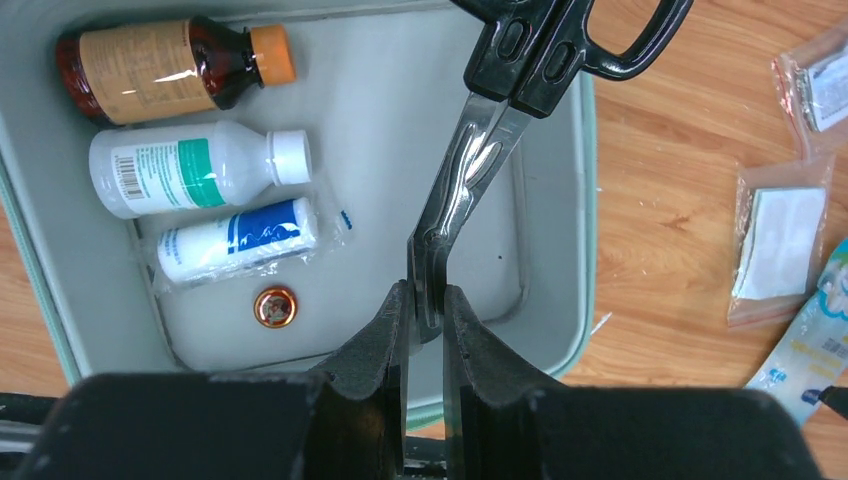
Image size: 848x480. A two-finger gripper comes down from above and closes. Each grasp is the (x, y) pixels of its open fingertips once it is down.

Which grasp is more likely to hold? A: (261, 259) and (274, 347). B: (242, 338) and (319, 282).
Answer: B

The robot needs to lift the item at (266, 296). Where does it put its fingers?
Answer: [[225, 315], [326, 297]]

